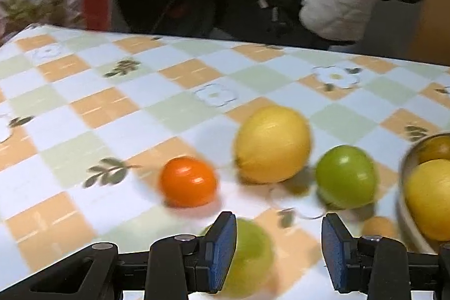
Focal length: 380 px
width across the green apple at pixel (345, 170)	4.4 cm
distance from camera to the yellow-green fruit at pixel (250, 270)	19.1 cm
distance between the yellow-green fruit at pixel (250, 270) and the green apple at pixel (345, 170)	10.4 cm
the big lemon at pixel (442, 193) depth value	23.5 cm
